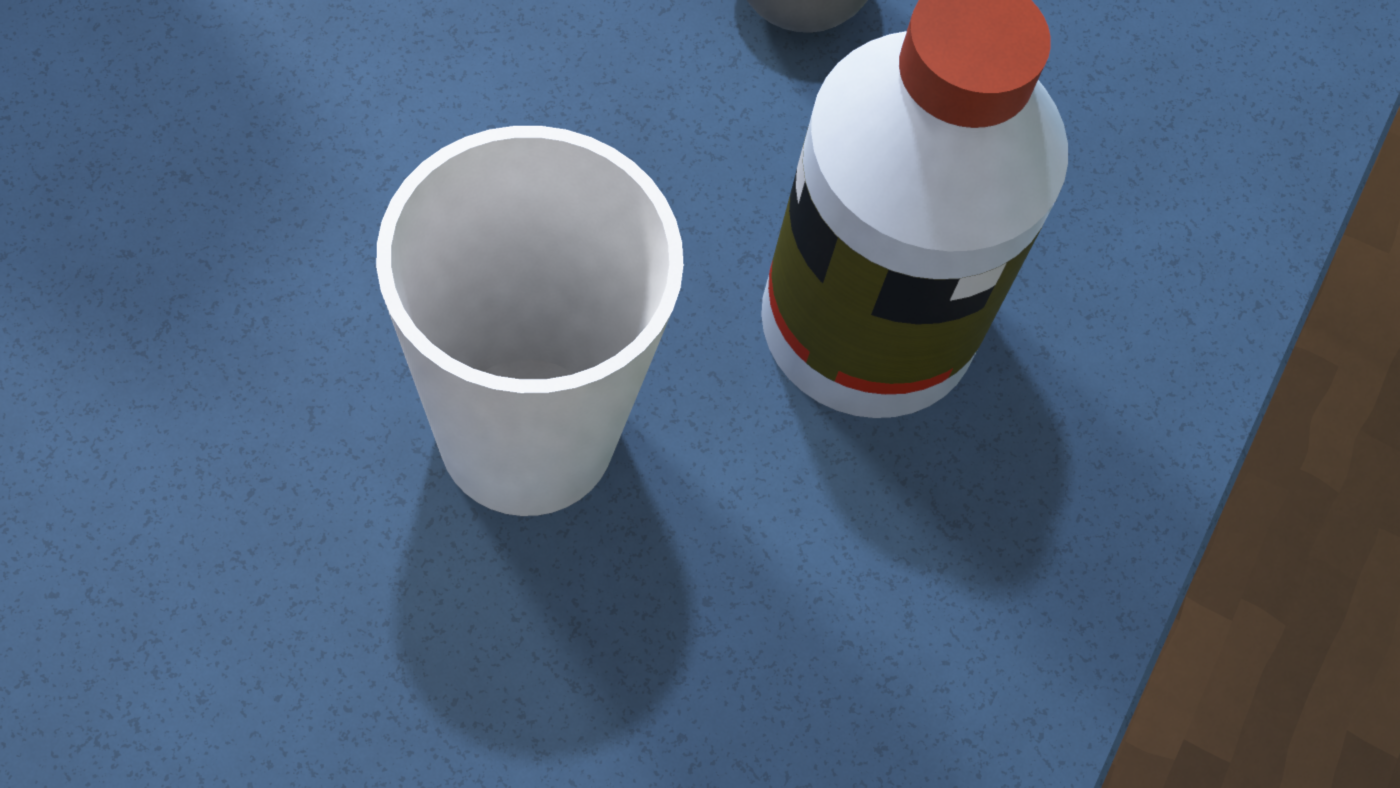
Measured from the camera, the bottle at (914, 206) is 402 millimeters away.
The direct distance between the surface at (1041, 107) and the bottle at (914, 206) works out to 37 millimeters.
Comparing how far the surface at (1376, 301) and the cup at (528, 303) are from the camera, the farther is the surface at (1376, 301).
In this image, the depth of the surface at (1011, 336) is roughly 503 millimeters.
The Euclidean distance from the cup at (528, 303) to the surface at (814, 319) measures 72 millimeters.
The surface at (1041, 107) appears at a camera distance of 406 millimeters.
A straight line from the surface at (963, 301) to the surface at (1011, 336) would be 76 millimeters long.
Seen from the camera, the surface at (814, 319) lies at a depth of 456 millimeters.
